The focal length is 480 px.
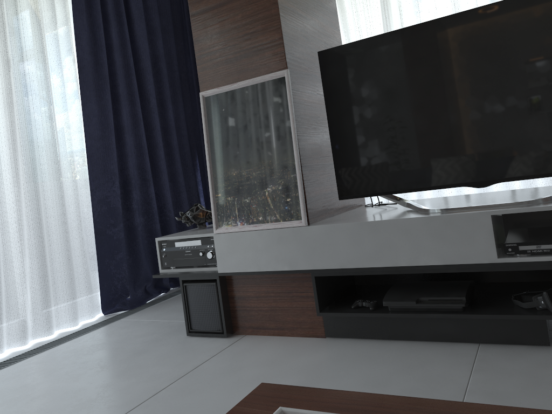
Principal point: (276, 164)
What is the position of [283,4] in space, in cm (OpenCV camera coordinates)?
(3, -74, 220)

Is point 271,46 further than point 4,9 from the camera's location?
No

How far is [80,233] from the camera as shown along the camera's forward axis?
3.05 metres

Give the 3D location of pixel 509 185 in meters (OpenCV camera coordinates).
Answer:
(1.51, 0.14, 3.07)

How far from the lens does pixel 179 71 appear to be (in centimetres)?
417

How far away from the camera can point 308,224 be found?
6.97 ft

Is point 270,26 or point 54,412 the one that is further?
point 270,26

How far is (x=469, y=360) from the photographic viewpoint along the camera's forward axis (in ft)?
5.49

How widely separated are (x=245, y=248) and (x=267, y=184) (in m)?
0.32

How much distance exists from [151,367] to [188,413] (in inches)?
21.2

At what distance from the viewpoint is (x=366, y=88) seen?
213 cm

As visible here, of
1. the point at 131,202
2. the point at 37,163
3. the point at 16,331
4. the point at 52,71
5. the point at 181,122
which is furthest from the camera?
the point at 181,122

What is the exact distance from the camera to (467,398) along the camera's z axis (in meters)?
1.41

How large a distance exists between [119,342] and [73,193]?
105cm

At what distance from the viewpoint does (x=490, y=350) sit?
1.73 meters

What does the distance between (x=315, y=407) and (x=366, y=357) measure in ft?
3.73

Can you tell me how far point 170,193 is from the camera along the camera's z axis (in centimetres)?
388

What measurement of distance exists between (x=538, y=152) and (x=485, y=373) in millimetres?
832

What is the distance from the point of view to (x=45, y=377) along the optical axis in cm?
211

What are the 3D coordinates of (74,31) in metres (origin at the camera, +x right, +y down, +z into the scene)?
(-1.37, -0.91, 3.24)

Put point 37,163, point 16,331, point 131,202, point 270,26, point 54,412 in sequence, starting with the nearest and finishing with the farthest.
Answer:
point 54,412
point 270,26
point 16,331
point 37,163
point 131,202

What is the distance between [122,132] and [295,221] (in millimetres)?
1865

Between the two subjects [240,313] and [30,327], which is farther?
[30,327]
